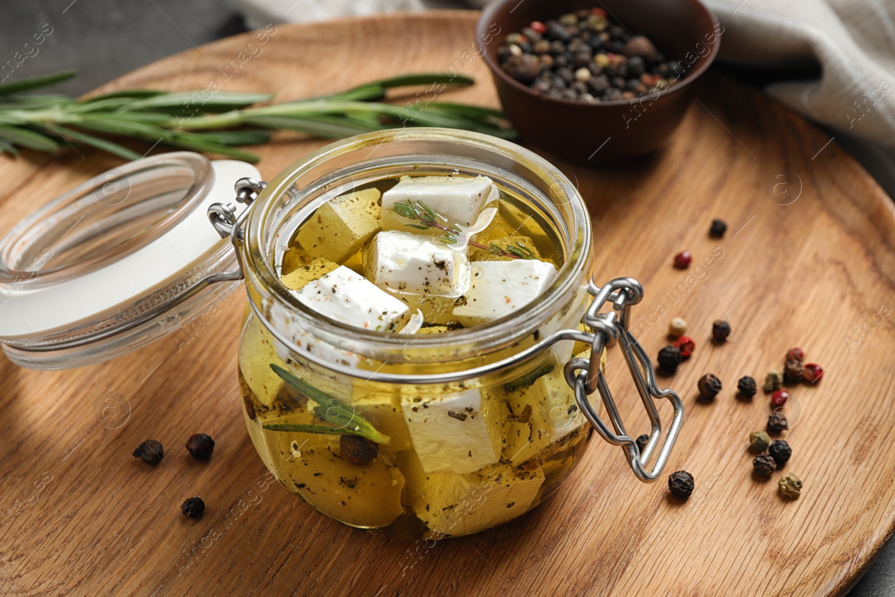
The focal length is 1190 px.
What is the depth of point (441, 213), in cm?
29.2
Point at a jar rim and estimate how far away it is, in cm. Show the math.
Position in the image: (446, 339)
Edges: (244, 243), (588, 245)
Size in the image = √((588 − 244)² + (245 − 243)²) = 344 px
Actual size ≈ 7.8 cm
Depth = focal length × actual size / size in the image = 1190 × 7.8 / 344 = 27.0 cm
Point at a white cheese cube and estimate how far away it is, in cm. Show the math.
Position in the image: (469, 495)
Edges: (408, 495), (537, 493)
Size in the image = √((537 − 408)² + (495 − 493)²) = 129 px
Actual size ≈ 3.0 cm
Depth = focal length × actual size / size in the image = 1190 × 3.0 / 129 = 27.7 cm
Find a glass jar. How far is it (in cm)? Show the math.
Position in the image: (427, 376)
Edges: (380, 132), (448, 534)
Size in the image = √((448 − 380)² + (534 − 132)²) = 408 px
Actual size ≈ 9.3 cm
Depth = focal length × actual size / size in the image = 1190 × 9.3 / 408 = 27.1 cm
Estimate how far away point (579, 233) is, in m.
0.275
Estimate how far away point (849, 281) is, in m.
0.368
